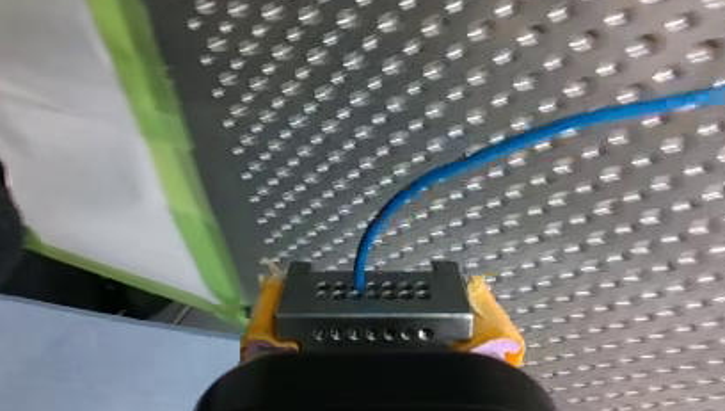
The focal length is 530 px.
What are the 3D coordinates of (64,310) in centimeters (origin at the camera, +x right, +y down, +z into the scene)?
(-30.2, 10.7, 54.3)

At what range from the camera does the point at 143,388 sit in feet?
1.827

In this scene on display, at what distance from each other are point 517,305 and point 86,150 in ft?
1.129

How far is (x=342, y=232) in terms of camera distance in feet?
1.132

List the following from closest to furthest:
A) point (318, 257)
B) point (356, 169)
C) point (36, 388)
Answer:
1. point (356, 169)
2. point (318, 257)
3. point (36, 388)

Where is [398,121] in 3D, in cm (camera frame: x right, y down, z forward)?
(1.8, -4.2, 26.9)

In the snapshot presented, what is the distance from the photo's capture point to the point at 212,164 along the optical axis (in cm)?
35.7

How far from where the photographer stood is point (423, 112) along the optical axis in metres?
0.258

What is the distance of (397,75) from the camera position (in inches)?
9.90

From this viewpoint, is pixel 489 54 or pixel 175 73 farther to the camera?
pixel 175 73

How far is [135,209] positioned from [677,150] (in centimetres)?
38.9

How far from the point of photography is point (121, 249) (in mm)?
512

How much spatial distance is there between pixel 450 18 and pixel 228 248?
266mm

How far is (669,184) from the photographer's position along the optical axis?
22.8 cm

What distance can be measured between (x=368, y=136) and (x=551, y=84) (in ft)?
0.312

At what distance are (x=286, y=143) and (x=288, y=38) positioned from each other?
67 millimetres

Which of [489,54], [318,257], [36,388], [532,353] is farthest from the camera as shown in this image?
[36,388]

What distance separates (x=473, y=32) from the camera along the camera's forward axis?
8.75 inches

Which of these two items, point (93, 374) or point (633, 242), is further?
point (93, 374)

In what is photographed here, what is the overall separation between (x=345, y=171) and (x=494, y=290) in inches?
4.50

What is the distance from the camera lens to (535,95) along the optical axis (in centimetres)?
22.9

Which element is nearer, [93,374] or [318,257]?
[318,257]

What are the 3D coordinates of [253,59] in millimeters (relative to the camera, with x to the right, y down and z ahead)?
(-57, -76, 282)
